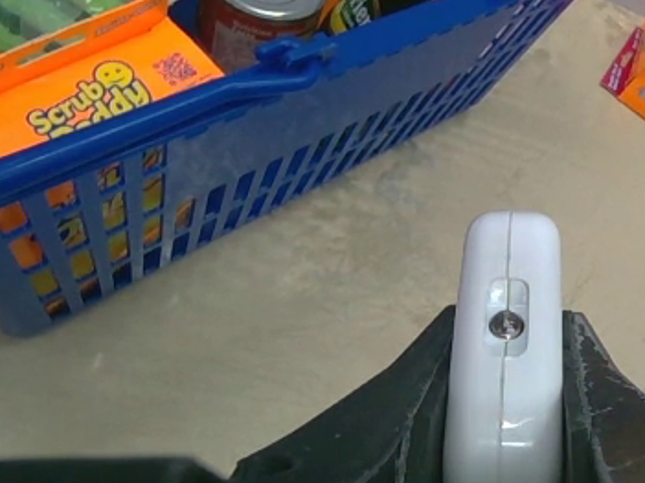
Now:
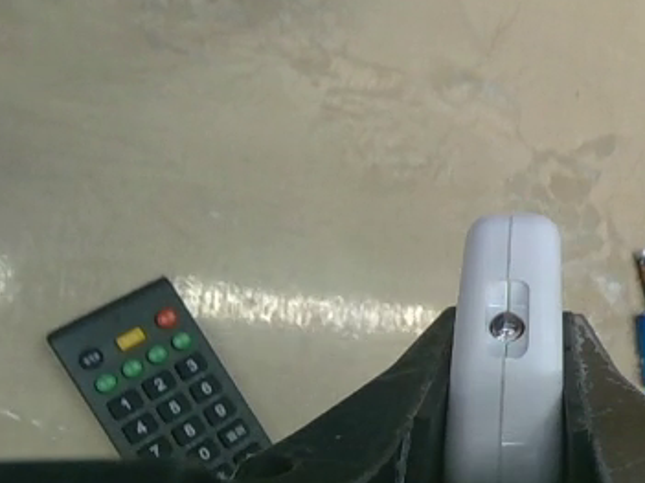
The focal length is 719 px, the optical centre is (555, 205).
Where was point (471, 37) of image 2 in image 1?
hidden
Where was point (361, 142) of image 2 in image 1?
hidden
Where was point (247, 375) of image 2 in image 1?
out of view
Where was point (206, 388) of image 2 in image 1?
out of view
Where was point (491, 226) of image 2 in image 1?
moved
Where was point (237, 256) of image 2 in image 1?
hidden
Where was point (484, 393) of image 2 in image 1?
moved
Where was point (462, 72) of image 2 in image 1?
hidden
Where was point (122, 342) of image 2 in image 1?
out of view
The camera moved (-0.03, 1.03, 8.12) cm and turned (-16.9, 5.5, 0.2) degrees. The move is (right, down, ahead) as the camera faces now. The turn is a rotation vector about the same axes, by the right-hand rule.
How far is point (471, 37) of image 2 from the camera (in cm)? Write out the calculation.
In image 1: hidden, so can't triangulate
Estimated depth ≈ 41.5 cm
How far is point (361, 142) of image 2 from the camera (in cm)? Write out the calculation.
In image 1: hidden, so can't triangulate
Estimated depth ≈ 36.5 cm
